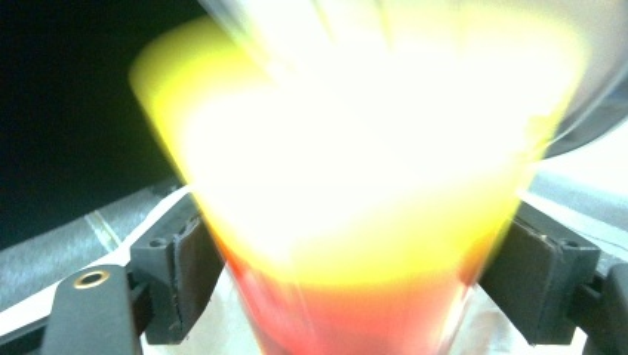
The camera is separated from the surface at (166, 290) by 7 centimeters.
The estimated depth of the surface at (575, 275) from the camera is 7 centimeters.
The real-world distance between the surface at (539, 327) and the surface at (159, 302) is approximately 8 centimeters.
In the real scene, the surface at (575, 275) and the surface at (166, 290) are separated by 9 centimeters, point to point.
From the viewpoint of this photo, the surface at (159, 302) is 7 centimeters away.
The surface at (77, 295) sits 6 centimeters from the camera.
